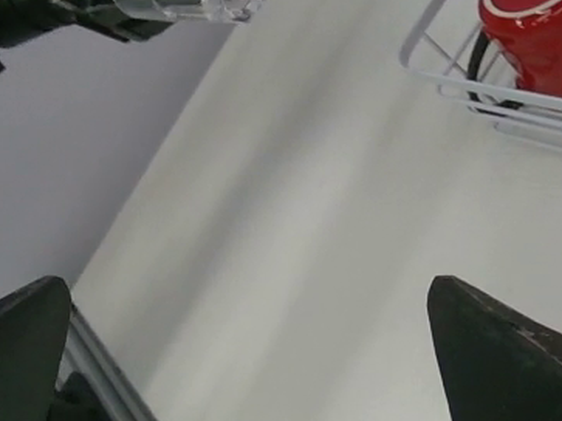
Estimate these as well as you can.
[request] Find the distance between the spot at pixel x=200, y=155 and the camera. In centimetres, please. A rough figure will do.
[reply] 76 centimetres from the camera.
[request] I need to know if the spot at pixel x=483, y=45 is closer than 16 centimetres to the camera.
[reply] nope
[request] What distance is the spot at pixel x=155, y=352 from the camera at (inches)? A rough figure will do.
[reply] The camera is 25 inches from the spot at pixel x=155, y=352.
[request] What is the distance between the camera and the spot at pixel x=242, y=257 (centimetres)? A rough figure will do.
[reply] 61 centimetres from the camera.
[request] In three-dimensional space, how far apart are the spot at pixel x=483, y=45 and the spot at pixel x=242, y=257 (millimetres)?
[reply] Around 315 millimetres, point to point.
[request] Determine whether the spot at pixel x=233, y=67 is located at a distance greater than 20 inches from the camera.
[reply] yep
